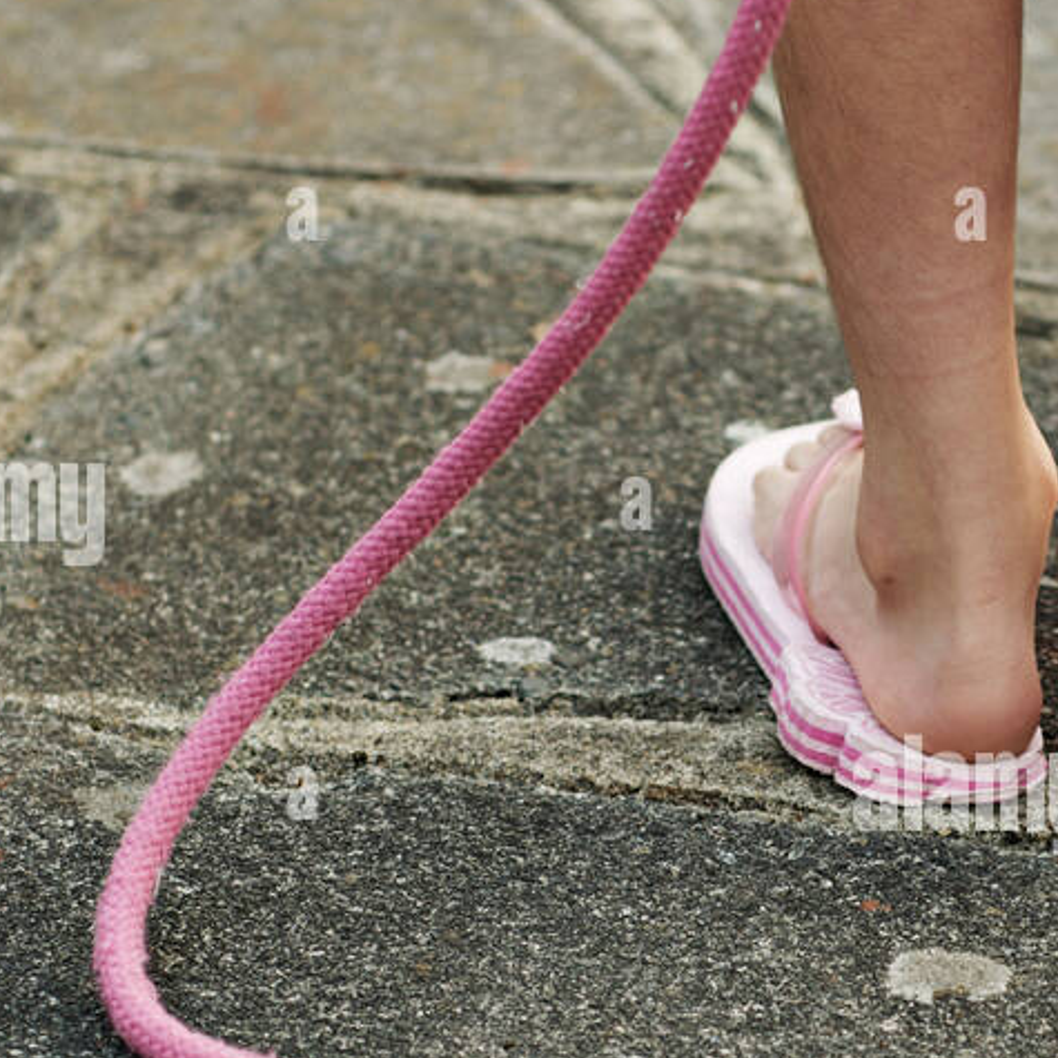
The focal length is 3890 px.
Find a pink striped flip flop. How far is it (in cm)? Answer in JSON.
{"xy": [807, 651], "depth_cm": 113.9}
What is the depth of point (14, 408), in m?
1.289
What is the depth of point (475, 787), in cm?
112.0
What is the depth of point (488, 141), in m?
1.473
